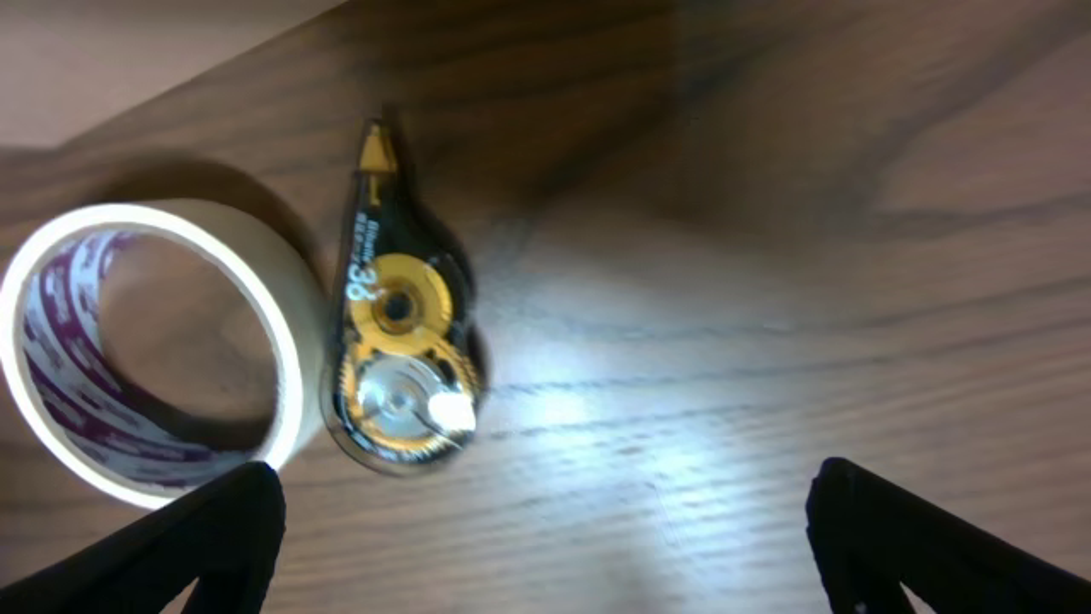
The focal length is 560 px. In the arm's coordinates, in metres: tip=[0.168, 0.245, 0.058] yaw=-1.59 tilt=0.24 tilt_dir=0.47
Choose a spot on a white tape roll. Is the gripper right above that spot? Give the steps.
White tape roll: at (138, 463)
Going straight down, the gripper lands at: (569, 369)
Gap right in the image ≈ -0.130 m
Gap up in the image ≈ -0.031 m
Image right, in the arm's axes = (cos(yaw), sin(yaw)) = (cos(-1.59), sin(-1.59)) = (-0.019, -1.000)
Image up, in the arm's axes = (-sin(yaw), cos(yaw)) = (1.000, -0.019)
Move = gap right · image right + gap up · image up = -0.130 · (-0.019, -1.000) + (-0.031) · (1.000, -0.019) = (-0.029, 0.131) m
Goal = tip + move = (0.168, 0.245) + (-0.029, 0.131) = (0.139, 0.376) m
Length of the move = √((-0.029)² + 0.131²) = 0.134 m
Lined up (within 0.02 m)? 0.134 ≥ 0.02, so no
